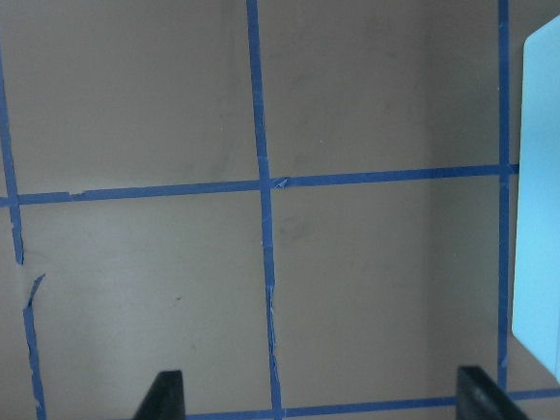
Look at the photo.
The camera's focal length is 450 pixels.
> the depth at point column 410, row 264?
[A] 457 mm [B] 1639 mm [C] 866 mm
A
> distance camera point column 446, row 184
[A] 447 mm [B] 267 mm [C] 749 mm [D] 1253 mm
A
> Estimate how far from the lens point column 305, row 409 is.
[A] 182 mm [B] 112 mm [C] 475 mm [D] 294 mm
C
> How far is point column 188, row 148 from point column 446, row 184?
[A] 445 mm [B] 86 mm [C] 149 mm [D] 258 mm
D
